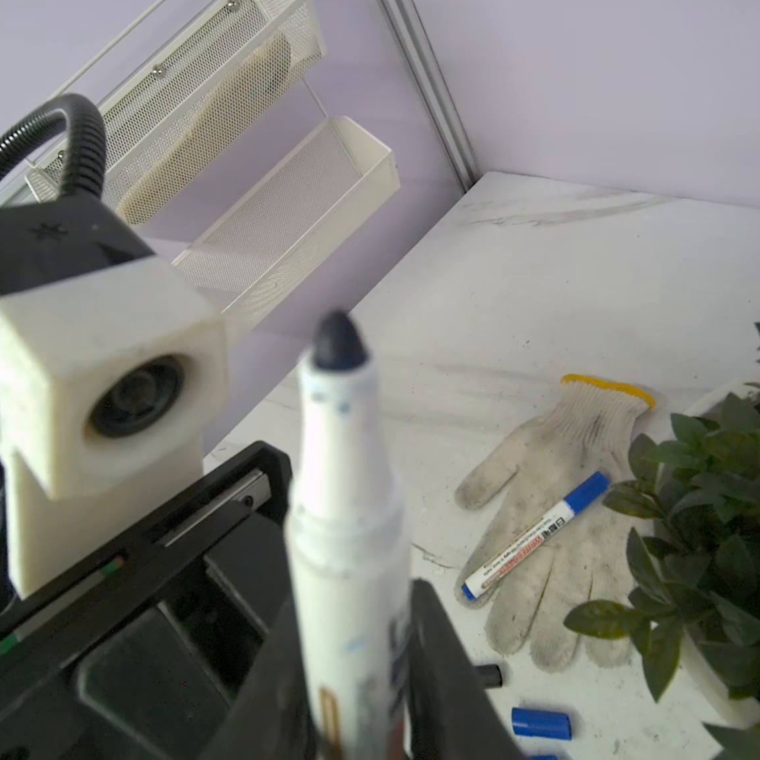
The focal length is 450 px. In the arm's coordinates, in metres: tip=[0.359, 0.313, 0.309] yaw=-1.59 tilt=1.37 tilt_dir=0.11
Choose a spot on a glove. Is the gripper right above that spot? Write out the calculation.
Glove: at (569, 443)
Going straight down, the gripper lands: below the picture
Gap right in the picture ≈ 0.051 m
Gap up in the picture ≈ 0.199 m
Picture right, in the arm's axes = (cos(yaw), sin(yaw)) = (cos(-1.59), sin(-1.59)) = (-0.019, -1.000)
Picture up, in the arm's axes = (-sin(yaw), cos(yaw)) = (1.000, -0.019)
Move = gap right · picture right + gap up · picture up = 0.051 · (-0.019, -1.000) + 0.199 · (1.000, -0.019) = (0.198, -0.055) m
Goal = tip + move = (0.359, 0.313) + (0.198, -0.055) = (0.557, 0.258) m
Length of the move = √(0.198² + (-0.055)²) = 0.205 m
Lined up (within 0.02 m)? 0.205 ≥ 0.02, so no
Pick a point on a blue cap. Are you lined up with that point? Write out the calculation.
Blue cap: at (533, 722)
Going straight down, the gripper lands: below the picture
Gap right in the picture ≈ -0.034 m
Gap up in the picture ≈ 0.031 m
Picture right, in the arm's axes = (cos(yaw), sin(yaw)) = (cos(-1.59), sin(-1.59)) = (-0.019, -1.000)
Picture up, in the arm's axes = (-sin(yaw), cos(yaw)) = (1.000, -0.019)
Move = gap right · picture right + gap up · picture up = -0.034 · (-0.019, -1.000) + 0.031 · (1.000, -0.019) = (0.032, 0.033) m
Goal = tip + move = (0.359, 0.313) + (0.032, 0.033) = (0.391, 0.346) m
Length of the move = √(0.032² + 0.033²) = 0.046 m
Lined up (within 0.02 m)? 0.046 ≥ 0.02, so no
